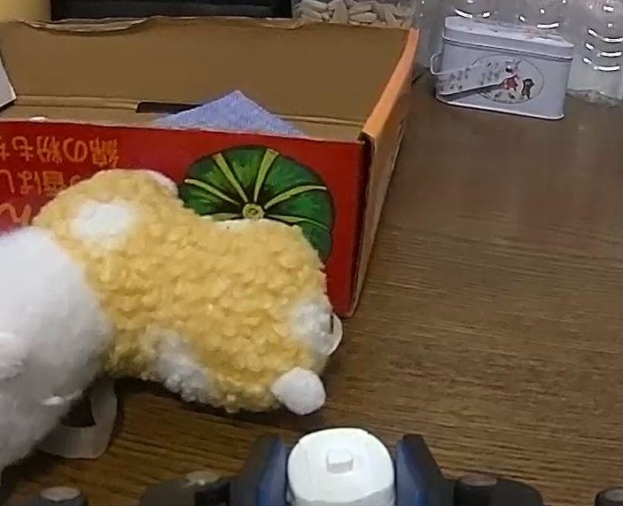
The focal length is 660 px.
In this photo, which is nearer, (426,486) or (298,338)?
(426,486)

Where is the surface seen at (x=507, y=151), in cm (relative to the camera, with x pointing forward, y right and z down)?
(42.0, 12.9, -6.8)

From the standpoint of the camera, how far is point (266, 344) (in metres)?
0.170

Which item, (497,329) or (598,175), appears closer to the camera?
(497,329)

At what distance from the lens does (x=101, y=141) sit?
22.3 cm

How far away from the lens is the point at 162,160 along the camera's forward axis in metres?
0.222

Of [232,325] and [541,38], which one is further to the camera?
[541,38]

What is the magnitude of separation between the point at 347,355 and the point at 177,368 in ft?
0.229

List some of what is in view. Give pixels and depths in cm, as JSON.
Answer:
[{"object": "yellow-and-white plush toy", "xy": [92, 312], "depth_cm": 17.0}, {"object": "small white square gadget", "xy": [340, 476], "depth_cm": 12.6}]

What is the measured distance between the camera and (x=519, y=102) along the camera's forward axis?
0.492 metres

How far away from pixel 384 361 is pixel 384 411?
2.6 centimetres

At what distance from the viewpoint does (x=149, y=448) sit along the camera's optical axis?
183 millimetres

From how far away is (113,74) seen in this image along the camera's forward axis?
453 mm

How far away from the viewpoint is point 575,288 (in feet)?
0.889

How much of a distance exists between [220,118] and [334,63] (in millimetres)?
102

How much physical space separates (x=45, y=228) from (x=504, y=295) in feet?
0.590

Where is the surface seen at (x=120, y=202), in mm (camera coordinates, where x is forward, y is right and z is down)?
(189, -56, -15)

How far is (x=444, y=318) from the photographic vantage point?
0.249 m
